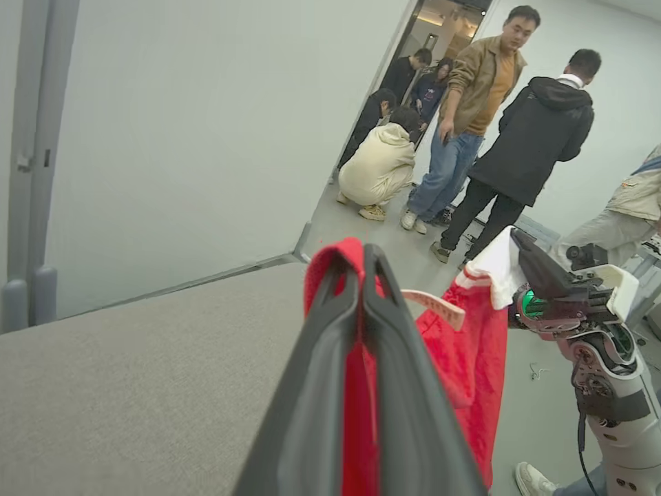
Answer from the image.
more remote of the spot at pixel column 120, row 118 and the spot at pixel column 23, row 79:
The spot at pixel column 120, row 118
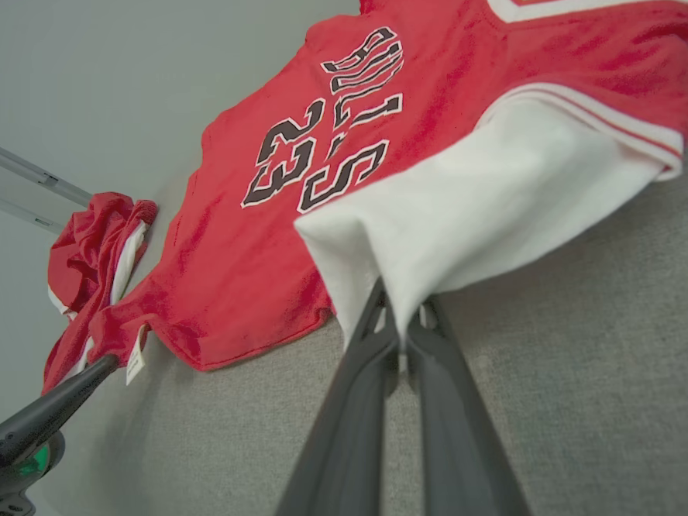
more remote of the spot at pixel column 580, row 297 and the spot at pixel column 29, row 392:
The spot at pixel column 29, row 392
